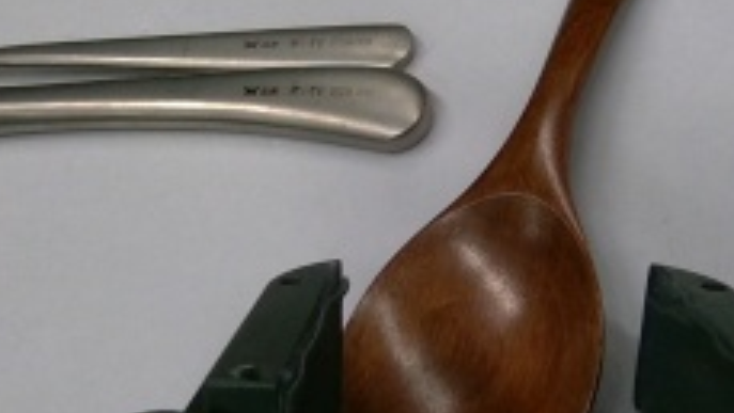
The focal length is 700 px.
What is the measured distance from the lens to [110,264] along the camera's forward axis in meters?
0.144

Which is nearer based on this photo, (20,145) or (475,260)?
(475,260)

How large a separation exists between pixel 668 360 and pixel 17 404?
11.5cm

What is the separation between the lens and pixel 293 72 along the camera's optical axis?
0.155 meters

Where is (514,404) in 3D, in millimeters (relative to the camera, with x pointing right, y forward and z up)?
(19, 87, -26)

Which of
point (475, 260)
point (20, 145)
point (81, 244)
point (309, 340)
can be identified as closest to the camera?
point (309, 340)

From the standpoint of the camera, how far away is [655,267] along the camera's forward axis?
0.088 meters

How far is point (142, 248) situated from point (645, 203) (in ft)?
0.319

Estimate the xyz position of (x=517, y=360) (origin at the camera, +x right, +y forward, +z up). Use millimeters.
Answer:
(20, 90, -20)

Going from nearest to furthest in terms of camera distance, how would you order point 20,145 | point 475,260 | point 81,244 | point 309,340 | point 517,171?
point 309,340 → point 475,260 → point 517,171 → point 81,244 → point 20,145

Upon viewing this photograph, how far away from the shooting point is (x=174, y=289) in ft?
0.447

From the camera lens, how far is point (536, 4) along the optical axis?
14.9 centimetres

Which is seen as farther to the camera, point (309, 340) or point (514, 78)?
point (514, 78)

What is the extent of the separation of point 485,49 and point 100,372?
99 millimetres

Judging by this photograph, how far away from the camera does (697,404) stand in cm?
7.2

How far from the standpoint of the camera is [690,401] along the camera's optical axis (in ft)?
0.239

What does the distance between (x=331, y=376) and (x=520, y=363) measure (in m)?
0.025

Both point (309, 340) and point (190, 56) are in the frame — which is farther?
point (190, 56)

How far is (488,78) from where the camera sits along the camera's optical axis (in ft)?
0.468

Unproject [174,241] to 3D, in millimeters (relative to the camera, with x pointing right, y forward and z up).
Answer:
(-38, 143, -7)

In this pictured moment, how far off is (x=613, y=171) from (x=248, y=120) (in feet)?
0.246

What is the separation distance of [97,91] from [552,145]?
104 mm

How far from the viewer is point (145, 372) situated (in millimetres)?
128
